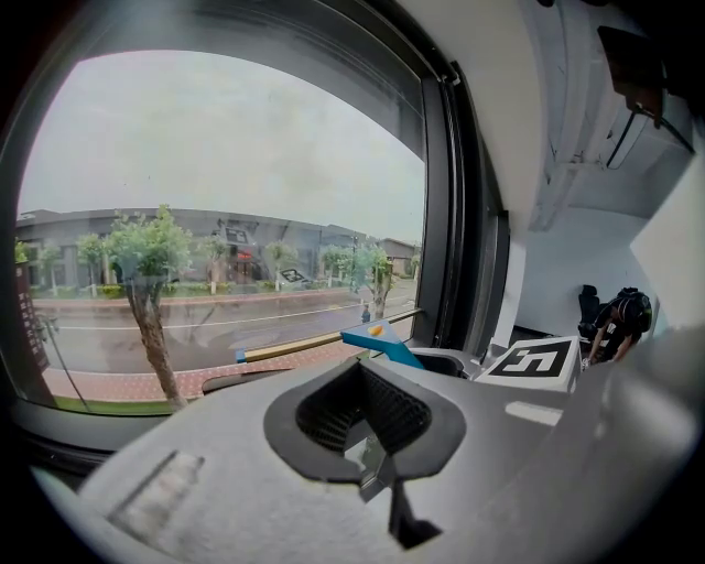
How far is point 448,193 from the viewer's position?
29.5cm

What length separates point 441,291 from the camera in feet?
1.049

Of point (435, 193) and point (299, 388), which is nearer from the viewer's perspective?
point (299, 388)

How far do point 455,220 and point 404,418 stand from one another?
0.343 meters

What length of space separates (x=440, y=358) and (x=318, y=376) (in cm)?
17.0

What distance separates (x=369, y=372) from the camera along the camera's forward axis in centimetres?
8.8

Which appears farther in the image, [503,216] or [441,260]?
[503,216]

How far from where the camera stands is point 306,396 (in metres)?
0.063

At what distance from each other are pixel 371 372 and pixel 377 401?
1.7cm

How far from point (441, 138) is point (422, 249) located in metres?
0.269

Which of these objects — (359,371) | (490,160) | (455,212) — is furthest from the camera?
(490,160)

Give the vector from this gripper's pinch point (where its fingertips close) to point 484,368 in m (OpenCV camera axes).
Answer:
(0.128, 0.040, 0.025)

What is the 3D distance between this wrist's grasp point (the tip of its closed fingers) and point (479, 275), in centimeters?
32.8

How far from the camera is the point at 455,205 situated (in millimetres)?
289

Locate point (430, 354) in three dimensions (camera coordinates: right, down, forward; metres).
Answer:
(0.099, 0.098, 0.194)

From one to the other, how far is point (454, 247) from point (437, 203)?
10.2 centimetres

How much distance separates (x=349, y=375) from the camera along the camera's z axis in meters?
0.090

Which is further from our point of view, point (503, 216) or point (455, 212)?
point (503, 216)

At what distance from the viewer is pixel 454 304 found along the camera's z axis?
0.314m

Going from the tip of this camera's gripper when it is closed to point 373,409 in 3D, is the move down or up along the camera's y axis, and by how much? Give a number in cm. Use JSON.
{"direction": "down", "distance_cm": 2.4}

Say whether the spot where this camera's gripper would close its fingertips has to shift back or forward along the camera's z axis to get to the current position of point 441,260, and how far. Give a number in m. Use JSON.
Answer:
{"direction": "forward", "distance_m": 0.208}

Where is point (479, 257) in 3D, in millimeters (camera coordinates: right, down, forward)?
(264, -46, 299)

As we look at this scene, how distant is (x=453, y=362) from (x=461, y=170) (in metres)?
0.360

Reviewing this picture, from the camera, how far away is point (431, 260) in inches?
13.14

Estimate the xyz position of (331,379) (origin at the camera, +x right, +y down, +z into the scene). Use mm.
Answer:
(-12, 52, 78)

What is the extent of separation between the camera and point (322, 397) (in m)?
0.069

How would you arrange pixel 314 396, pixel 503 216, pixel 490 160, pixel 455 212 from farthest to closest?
1. pixel 503 216
2. pixel 490 160
3. pixel 455 212
4. pixel 314 396
